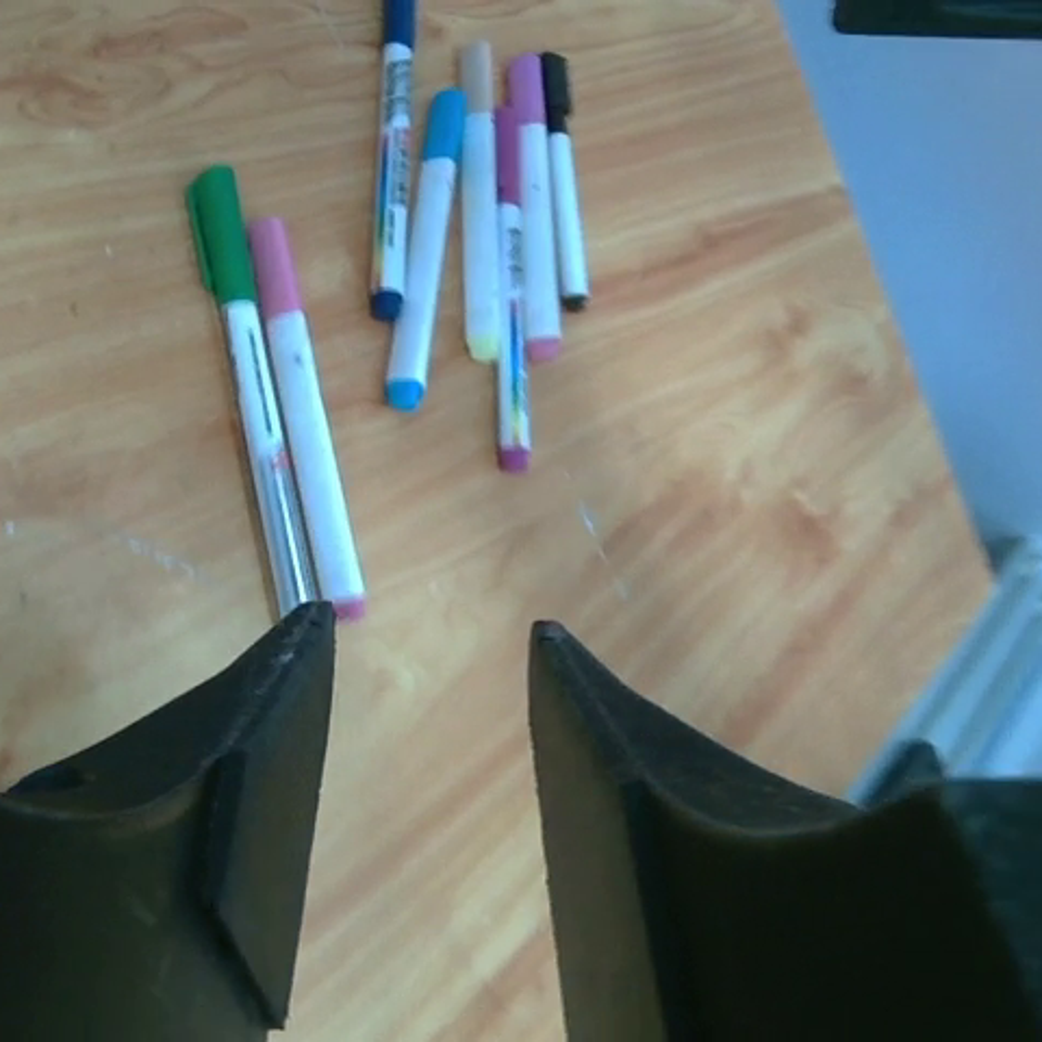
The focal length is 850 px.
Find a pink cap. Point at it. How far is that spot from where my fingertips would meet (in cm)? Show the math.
Where the fingertips would meet: at (428, 634), depth ≈ 14.9 cm
Pink cap: at (281, 298), depth ≈ 25.1 cm
Ahead = object depth - fingertip depth = 25.1 - 14.9 = 10.2 cm
Right of the fingertips ≈ -4.4 cm
Down from the fingertips ≈ -8.7 cm
Distance = √(ahead² + right² + down²) = √(10.2² + (-4.4)² + (-8.7)²) = 14.1 cm
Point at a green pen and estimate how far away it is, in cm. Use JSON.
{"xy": [213, 200], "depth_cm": 24.3}
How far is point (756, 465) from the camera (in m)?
0.389
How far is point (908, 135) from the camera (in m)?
0.497
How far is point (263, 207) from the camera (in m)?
0.263
